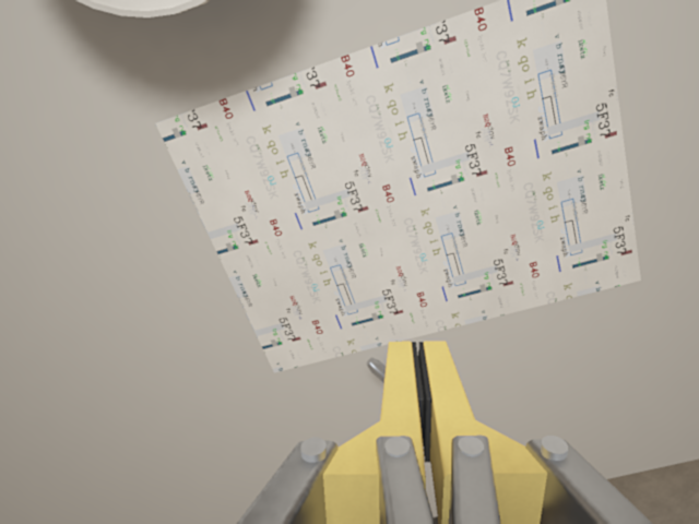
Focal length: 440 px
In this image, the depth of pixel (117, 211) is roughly 34 cm.
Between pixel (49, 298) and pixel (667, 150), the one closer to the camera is pixel (667, 150).
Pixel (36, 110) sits 32 cm from the camera.
